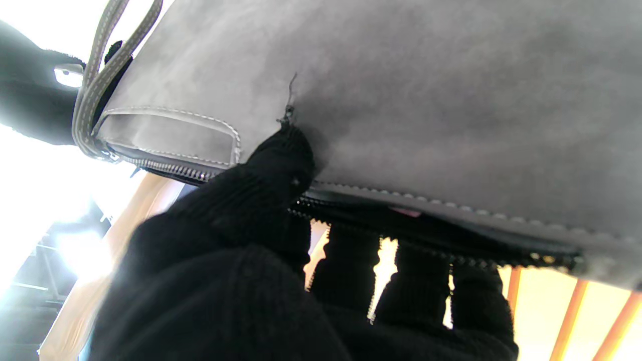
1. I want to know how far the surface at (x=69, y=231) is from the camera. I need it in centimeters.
roughly 416.2 cm
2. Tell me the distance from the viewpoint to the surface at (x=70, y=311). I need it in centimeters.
roughly 92.5 cm
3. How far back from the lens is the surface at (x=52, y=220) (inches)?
roughly 38.5 in
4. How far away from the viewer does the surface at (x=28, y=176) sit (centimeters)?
roughly 86.2 cm
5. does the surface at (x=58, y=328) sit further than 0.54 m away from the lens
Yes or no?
yes
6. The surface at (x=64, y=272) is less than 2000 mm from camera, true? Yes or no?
no
